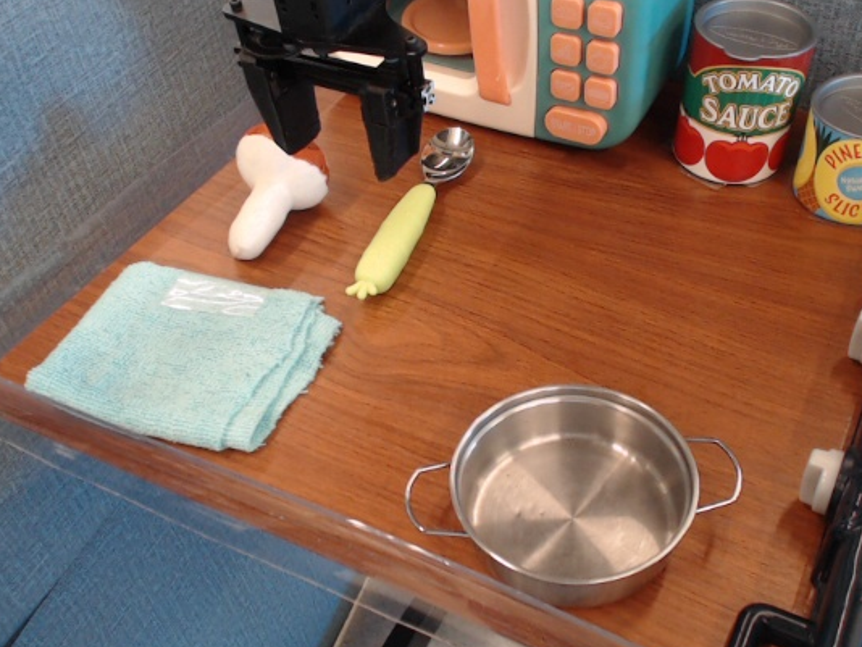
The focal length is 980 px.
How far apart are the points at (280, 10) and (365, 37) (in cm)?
3.7
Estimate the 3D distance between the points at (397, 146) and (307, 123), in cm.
6.8
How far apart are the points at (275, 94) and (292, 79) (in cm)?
1.1
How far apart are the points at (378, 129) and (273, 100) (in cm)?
5.8
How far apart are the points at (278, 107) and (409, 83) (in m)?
0.074
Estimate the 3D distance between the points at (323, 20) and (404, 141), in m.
0.068
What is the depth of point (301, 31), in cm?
41.2
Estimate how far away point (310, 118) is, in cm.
47.6
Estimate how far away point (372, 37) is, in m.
0.410
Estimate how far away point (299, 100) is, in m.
0.465
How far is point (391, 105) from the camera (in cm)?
41.5
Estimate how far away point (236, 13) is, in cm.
43.3
